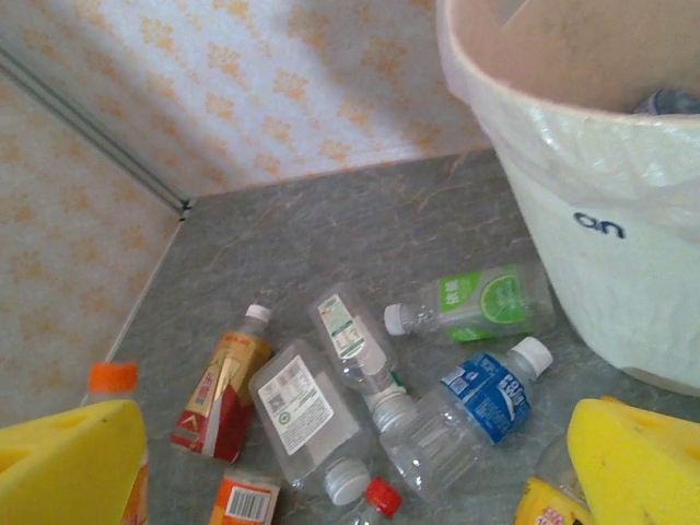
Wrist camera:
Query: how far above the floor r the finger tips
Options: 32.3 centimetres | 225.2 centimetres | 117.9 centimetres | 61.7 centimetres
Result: 32.3 centimetres
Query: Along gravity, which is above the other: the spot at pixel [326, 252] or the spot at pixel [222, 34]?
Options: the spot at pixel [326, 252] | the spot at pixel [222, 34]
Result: the spot at pixel [222, 34]
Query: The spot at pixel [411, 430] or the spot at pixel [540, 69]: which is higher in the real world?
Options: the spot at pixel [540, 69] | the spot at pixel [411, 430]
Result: the spot at pixel [540, 69]
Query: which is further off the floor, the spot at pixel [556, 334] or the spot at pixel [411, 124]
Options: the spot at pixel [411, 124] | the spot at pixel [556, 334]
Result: the spot at pixel [411, 124]
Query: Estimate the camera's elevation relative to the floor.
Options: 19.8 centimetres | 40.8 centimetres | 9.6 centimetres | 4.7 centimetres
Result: 40.8 centimetres
